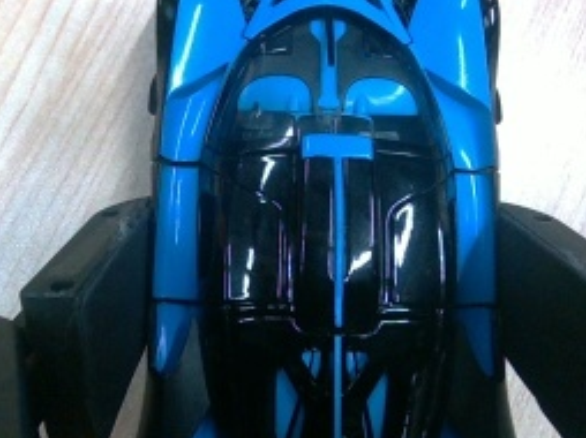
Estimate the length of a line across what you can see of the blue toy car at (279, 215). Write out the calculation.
Real span ≈ 5.6 cm
Edge pixels: (158, 215), (494, 215)
Apparent span = 494 - 158 = 336 px
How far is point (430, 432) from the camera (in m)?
0.08
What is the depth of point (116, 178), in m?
0.12
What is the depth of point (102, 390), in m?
0.07
